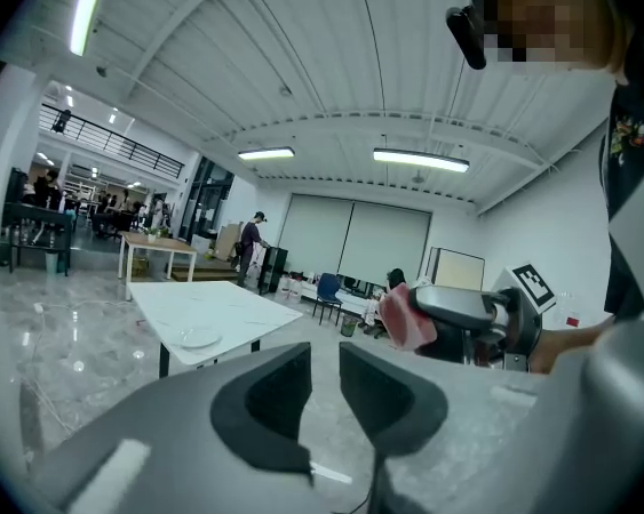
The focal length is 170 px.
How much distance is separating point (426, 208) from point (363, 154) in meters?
1.828

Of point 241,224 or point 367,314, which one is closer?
point 367,314

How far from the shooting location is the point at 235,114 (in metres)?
2.139

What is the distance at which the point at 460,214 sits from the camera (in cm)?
310.5

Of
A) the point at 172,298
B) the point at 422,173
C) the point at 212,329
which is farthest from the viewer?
the point at 422,173

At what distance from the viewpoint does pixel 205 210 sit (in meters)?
5.305

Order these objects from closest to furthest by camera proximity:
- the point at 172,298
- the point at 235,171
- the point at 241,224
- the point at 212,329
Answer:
the point at 212,329 → the point at 172,298 → the point at 235,171 → the point at 241,224

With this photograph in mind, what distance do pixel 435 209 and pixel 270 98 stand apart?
11.991 feet

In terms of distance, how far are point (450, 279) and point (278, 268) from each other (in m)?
3.615

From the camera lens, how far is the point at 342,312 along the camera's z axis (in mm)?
3746

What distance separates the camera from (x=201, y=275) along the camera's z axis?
11.101ft

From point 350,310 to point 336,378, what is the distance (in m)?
2.192

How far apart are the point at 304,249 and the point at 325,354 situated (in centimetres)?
288.1

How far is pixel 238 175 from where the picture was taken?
4157 mm

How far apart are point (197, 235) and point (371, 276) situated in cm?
551.8

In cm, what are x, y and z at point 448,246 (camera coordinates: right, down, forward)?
(270.2, -23.2, 319.7)

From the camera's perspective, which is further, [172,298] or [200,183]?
[200,183]

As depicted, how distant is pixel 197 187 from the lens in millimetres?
5336

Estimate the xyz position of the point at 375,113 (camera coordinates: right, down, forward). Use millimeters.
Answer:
(661, -1777, 1721)

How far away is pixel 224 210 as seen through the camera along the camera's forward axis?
5.274 meters

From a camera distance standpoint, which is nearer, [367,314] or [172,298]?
[172,298]

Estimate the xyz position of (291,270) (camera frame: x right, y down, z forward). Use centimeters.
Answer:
(-81.8, 35.0, 453.0)

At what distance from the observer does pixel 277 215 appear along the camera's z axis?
458.2cm
